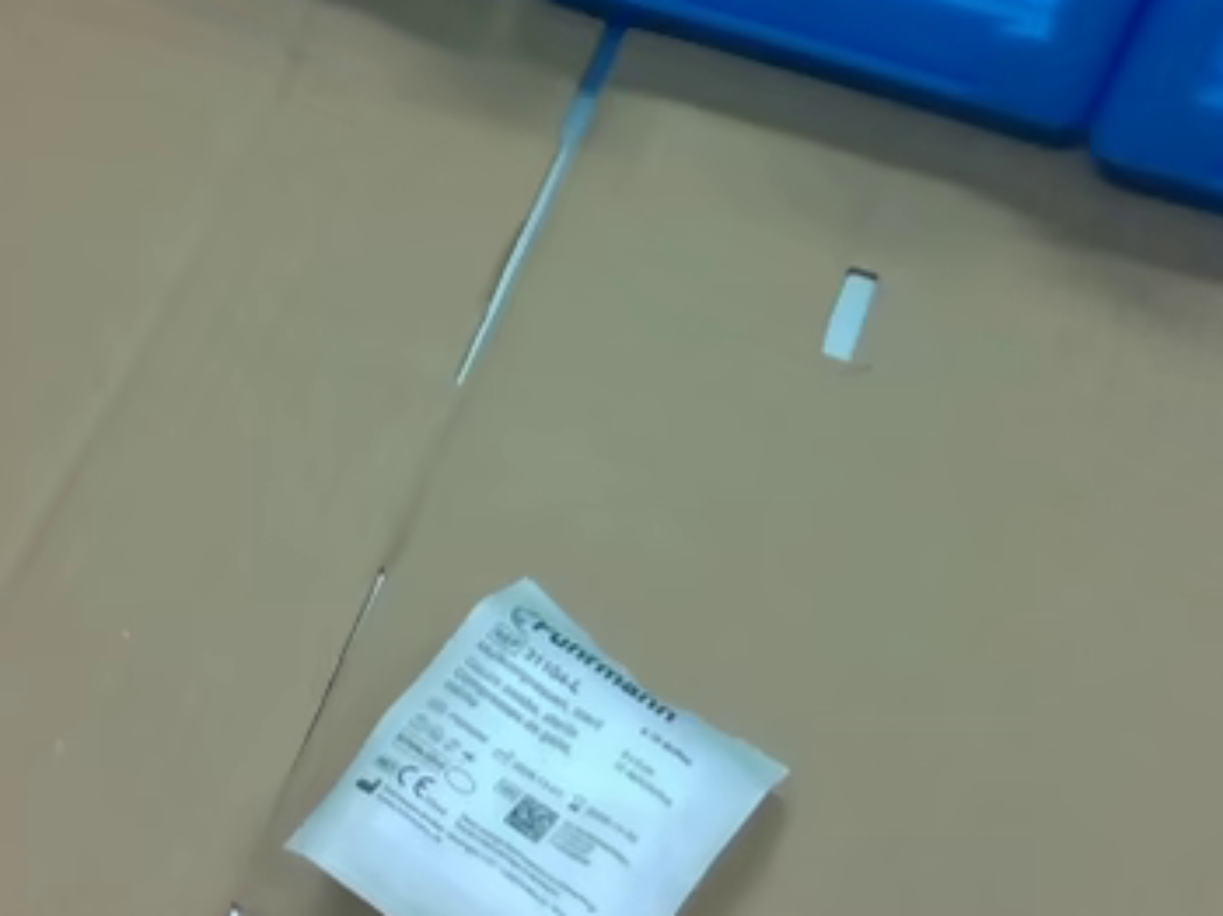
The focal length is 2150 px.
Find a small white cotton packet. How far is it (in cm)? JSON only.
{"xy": [529, 809], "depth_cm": 42.4}
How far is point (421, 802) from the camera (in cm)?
42.0
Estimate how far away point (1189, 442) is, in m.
0.52
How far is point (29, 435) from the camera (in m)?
0.49
